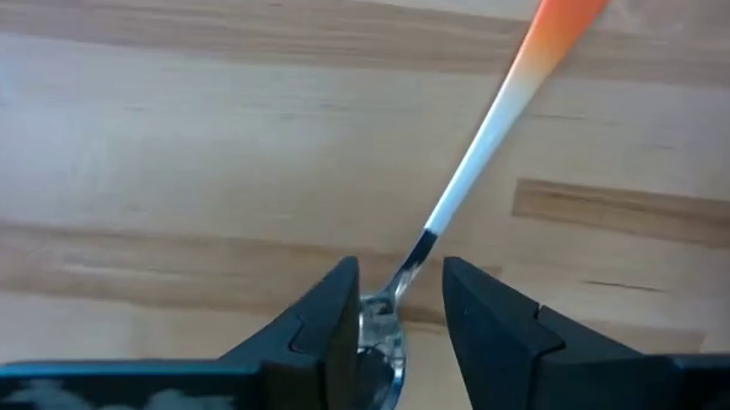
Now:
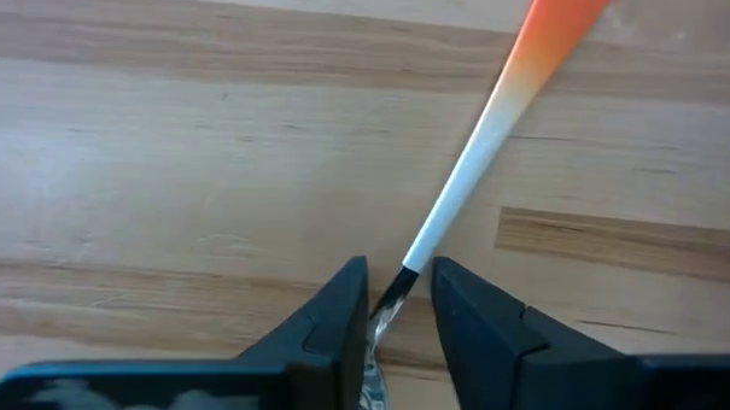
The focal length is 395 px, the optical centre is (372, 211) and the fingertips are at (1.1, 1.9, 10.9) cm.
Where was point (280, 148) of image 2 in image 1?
[317, 126]
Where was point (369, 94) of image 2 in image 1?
[400, 76]
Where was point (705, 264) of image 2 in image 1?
[703, 232]
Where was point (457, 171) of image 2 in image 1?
[471, 152]
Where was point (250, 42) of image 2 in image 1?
[296, 28]
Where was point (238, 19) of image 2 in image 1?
[286, 7]
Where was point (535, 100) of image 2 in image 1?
[542, 86]
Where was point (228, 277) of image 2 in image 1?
[267, 243]
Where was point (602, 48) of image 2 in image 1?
[610, 36]
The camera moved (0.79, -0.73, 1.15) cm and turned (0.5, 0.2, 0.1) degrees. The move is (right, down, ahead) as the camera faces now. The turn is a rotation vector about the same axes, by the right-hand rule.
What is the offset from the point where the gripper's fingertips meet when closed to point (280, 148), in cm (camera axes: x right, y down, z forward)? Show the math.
Same point in image 1: (317, 126)
Lens distortion: small
Without the rotation = (317, 126) rotated by (-0.5, -0.2, -0.1) degrees = (316, 130)
Disparity in x = 316 - 280 = 36 px
Pixels from centre = 316 - 372 = -56 px
Depth = (focal length · move right - pixels from centre · move ahead) / disparity = (395 · 0.79 - (-56) · 1.15) / 36 = (312.05 - (-64.4)) / 36 = 376.45 / 36 = 10.5 cm
Right of the camera = (x - centre x) · depth / focal length = (280 - 372) · 10.5 / 395 = -2.4 cm
Down from the camera = (y - centre y) · depth / focal length = (148 - 211) · 10.5 / 395 = -1.7 cm
Offset = (right, down, depth) - fingertips = (-2.4, -1.7, 10.5) - (1.1, 1.9, 10.9) = (-3.5, -3.6, -0.4) cm
Between the fingers? no
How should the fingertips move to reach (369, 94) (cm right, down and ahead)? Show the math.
Same point in image 1: (400, 76)
Lens distortion: small
Without the rotation = (400, 76) rotated by (-0.5, -0.2, -0.1) degrees = (398, 80)
Disparity in x = 398 - 369 = 29 px
Pixels from centre = 398 - 372 = 26 px
Depth = (focal length · move right - pixels from centre · move ahead) / disparity = (395 · 0.79 - 26 · 1.15) / 29 = (312.05 - 29.9) / 29 = 282.15 / 29 = 9.7 cm
Right of the camera = (x - centre x) · depth / focal length = (369 - 372) · 9.7 / 395 = -0.1 cm
Down from the camera = (y - centre y) · depth / focal length = (94 - 211) · 9.7 / 395 = -2.9 cm
Offset = (right, down, depth) - fingertips = (-0.1, -2.9, 9.7) - (1.1, 1.9, 10.9) = (-1.2, -4.8, -1.2) cm
Between the fingers? no
